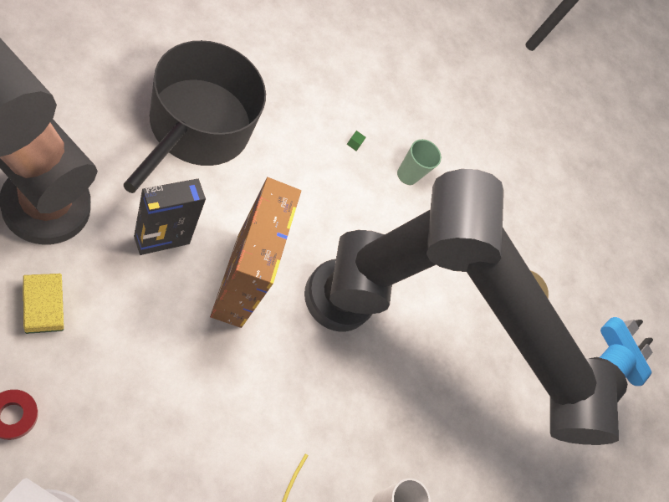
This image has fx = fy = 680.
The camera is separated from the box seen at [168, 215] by 105.4 cm.
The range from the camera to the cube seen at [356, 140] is 138.2 cm.
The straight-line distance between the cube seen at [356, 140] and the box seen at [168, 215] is 47.8 cm.
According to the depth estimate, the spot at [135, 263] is 115.5 cm from the camera.
